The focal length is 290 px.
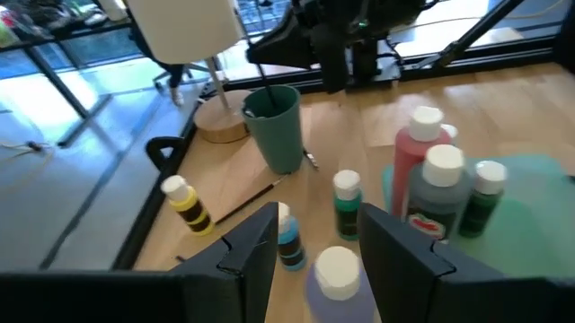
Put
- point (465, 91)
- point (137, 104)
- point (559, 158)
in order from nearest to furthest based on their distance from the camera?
point (559, 158) < point (465, 91) < point (137, 104)

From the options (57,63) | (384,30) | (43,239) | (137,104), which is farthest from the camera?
(57,63)

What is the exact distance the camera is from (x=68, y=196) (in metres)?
1.893

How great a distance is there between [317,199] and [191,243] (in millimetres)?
189

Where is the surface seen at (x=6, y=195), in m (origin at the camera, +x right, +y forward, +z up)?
(-1.996, 2.028, -0.216)

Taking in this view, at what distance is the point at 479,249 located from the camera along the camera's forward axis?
328mm

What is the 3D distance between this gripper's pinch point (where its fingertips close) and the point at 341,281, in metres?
0.082

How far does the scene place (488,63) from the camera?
22.03 inches

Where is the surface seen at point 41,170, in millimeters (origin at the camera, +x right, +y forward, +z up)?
(-1878, 2173, -42)

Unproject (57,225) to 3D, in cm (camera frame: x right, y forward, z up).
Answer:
(-138.8, 171.8, -36.6)

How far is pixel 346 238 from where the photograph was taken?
36.5 cm

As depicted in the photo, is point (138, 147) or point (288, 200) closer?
point (288, 200)

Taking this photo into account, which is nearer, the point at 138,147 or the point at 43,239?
the point at 43,239

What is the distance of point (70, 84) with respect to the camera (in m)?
3.286

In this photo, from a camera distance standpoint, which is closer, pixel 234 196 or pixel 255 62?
pixel 255 62

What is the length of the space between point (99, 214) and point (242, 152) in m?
1.623

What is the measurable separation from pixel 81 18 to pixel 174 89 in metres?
0.895

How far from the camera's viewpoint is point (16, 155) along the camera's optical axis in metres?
2.383

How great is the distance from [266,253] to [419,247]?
1.57 inches

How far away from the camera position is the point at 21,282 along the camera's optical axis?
0.035 meters

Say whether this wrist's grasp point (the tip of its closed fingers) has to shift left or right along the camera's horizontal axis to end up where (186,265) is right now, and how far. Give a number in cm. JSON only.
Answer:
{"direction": "left", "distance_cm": 3.2}

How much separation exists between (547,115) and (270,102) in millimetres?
436

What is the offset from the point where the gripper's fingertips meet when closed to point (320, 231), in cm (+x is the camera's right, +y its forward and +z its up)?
(3.0, 27.6, -7.0)

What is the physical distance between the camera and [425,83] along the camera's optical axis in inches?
22.66

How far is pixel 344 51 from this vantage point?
0.894 feet

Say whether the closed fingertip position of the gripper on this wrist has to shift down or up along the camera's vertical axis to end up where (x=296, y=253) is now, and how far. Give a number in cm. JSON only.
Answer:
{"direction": "down", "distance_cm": 8.2}

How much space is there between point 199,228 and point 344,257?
10.77 inches
